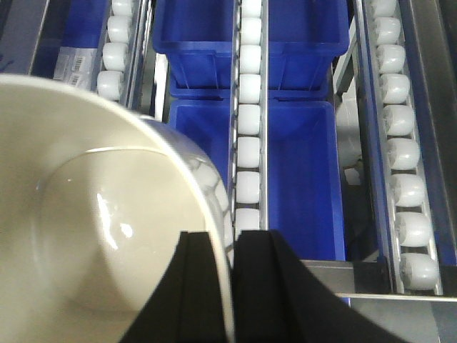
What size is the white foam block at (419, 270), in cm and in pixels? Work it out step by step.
Real span ≈ 2.9 cm
Edges: (419, 254), (419, 289)
Span in pixels = 289 − 254 = 35 px
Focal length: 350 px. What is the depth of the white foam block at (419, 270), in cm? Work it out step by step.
Depth = focal length × real span ÷ span in pixels = 350 × 2.9 ÷ 35 = 29.0 cm
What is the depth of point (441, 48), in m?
0.394
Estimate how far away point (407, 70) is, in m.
0.374
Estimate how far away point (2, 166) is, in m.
0.147
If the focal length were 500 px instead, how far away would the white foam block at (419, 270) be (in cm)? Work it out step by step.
Depth = focal length × real span ÷ span in pixels = 500 × 2.9 ÷ 35 = 41.4 cm
